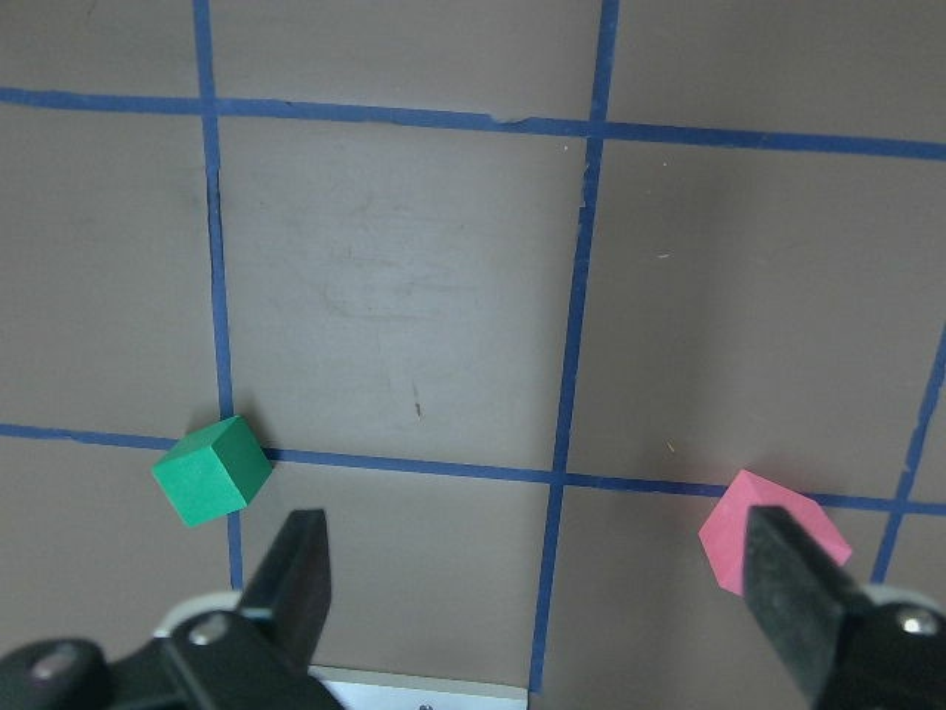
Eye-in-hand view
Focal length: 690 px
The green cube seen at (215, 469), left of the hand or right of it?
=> Left
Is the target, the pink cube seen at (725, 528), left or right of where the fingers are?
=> Right
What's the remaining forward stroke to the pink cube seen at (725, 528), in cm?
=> 28.9 centimetres
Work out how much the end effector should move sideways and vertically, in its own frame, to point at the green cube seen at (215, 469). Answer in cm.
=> Left: 19.5 centimetres and down: 9.8 centimetres
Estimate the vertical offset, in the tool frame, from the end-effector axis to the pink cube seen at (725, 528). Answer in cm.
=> Down: 14.2 centimetres
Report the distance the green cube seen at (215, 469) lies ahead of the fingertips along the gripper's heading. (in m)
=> 0.276 metres
